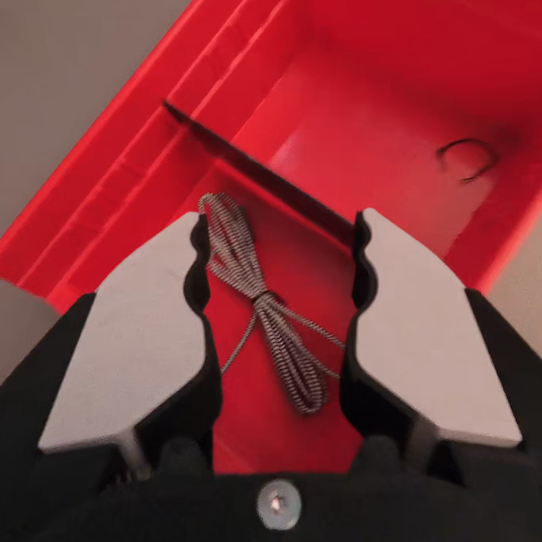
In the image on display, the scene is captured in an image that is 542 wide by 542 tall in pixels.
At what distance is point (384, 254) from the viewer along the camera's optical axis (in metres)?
0.103

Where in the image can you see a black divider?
[258,171]

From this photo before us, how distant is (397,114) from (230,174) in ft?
0.439

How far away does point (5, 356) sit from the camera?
32.7cm

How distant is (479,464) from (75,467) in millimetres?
61

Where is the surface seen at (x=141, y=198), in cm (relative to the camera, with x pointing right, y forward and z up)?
(-8.9, 26.6, 5.3)

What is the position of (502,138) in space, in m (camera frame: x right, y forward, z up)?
(0.161, 0.253, 0.094)

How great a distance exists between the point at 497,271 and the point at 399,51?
182 millimetres

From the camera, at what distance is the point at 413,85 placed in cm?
26.8

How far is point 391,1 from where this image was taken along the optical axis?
0.726 ft

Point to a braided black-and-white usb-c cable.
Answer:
[273, 314]

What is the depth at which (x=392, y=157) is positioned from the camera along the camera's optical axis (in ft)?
0.885

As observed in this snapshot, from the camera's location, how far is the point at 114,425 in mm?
67

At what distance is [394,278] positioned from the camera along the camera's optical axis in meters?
0.095

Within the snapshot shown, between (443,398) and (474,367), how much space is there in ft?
0.035

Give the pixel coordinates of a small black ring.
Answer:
[464, 158]

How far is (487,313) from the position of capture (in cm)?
8.5
